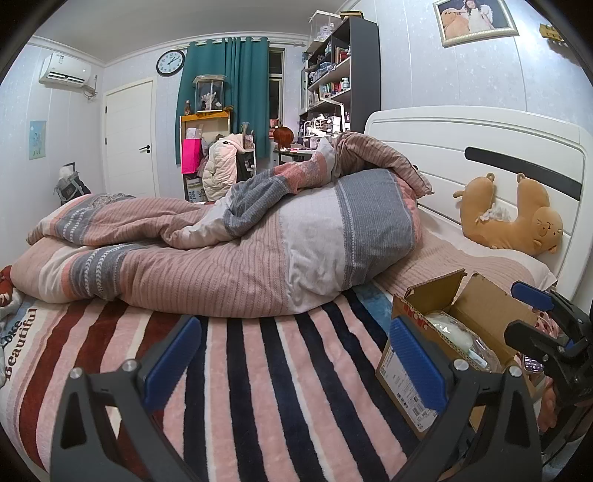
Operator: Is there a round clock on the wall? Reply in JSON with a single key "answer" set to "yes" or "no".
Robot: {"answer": "yes"}
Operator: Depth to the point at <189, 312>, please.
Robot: 430 mm
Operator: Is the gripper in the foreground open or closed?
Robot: The gripper is open.
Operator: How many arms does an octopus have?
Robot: An octopus has eight arms.
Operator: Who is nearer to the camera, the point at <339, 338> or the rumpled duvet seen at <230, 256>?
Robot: the point at <339, 338>
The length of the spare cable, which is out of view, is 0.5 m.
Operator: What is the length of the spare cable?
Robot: 0.5 m
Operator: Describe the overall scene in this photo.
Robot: This is a bedroom seen from over a bed with a striped sheet, a bunched-up cover and a white headboard. An open cardboard box sits on the bed among black gripper arms with blue pads. Behind the bed are a white door, a teal curtain, a tall dark bookshelf and a wall-mounted air conditioner.
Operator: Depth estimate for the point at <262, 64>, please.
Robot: 2201 mm
